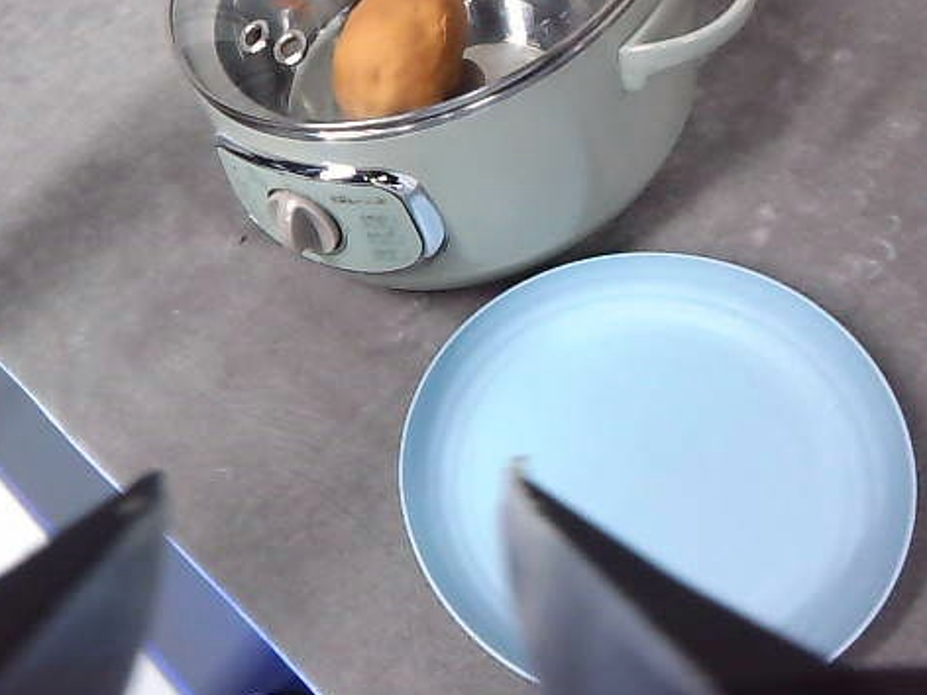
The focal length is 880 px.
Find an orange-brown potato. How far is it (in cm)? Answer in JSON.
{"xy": [399, 40], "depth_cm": 42.9}
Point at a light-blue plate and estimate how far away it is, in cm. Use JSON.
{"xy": [664, 446], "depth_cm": 38.5}
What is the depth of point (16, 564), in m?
0.099
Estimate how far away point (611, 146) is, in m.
0.388
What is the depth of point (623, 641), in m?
0.092
